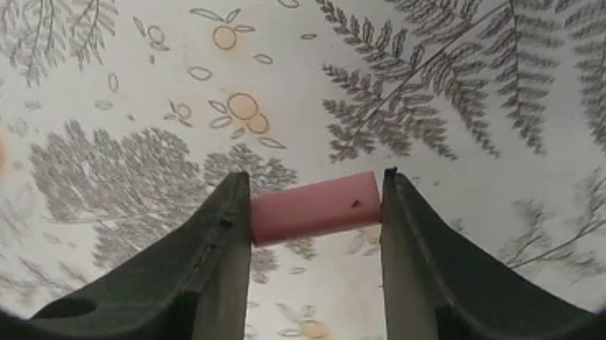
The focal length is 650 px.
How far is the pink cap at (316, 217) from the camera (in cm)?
14.6
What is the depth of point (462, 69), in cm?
18.0
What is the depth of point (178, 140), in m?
0.232
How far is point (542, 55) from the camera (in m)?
0.169
